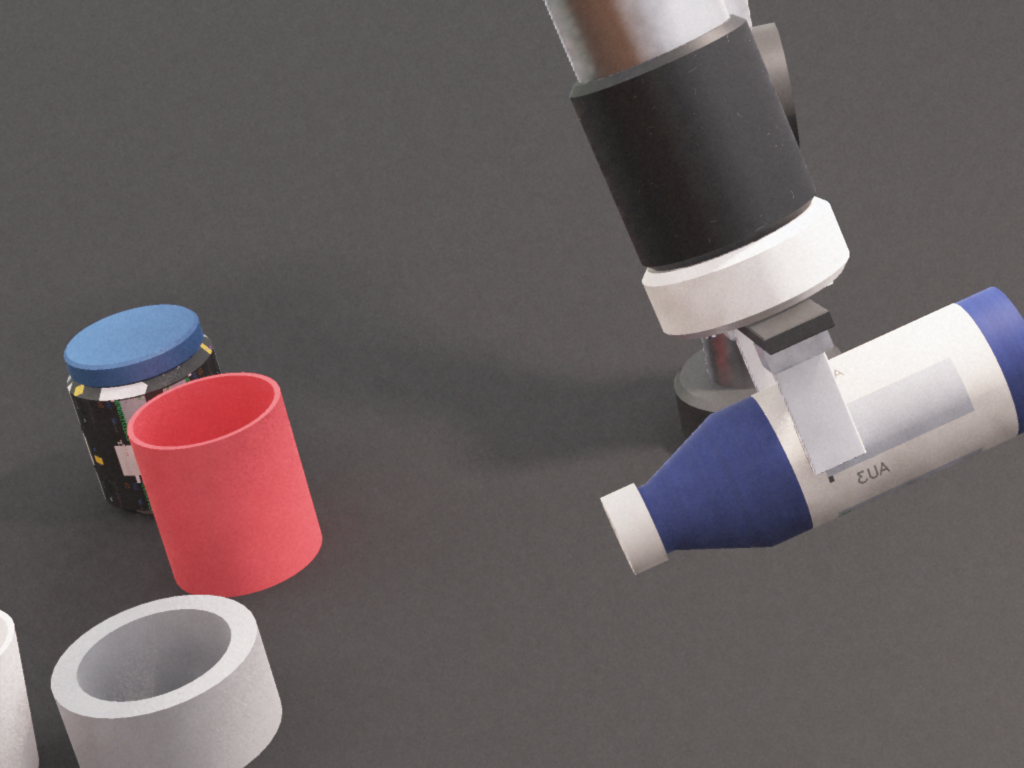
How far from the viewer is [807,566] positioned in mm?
1037

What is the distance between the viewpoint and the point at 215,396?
1164mm

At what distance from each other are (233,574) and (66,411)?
31.8cm

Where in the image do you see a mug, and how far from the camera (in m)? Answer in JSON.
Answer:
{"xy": [226, 484], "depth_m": 1.098}

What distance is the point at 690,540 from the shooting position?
2.412ft

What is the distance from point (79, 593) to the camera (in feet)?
3.824

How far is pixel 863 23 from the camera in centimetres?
176.6

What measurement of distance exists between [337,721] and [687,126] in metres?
0.423

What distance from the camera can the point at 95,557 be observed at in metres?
1.199

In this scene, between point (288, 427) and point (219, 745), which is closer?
point (219, 745)

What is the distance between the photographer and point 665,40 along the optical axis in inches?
27.07

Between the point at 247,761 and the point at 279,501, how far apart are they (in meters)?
0.176

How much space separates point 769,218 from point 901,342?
0.242ft

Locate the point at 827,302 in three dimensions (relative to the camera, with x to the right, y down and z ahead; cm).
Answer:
(19.6, -5.1, 130.0)

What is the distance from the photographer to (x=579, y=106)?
0.709 metres

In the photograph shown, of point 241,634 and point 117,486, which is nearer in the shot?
point 241,634

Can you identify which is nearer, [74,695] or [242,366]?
[74,695]

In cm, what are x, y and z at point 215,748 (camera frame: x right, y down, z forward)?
(-13.8, 17.0, 97.1)
